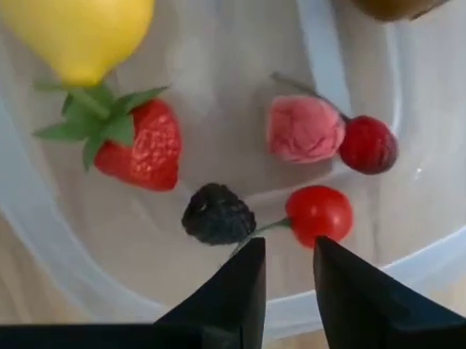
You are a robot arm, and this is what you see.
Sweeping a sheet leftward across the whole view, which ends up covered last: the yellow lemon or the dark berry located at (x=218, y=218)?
the yellow lemon
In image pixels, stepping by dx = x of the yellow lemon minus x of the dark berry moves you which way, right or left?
left
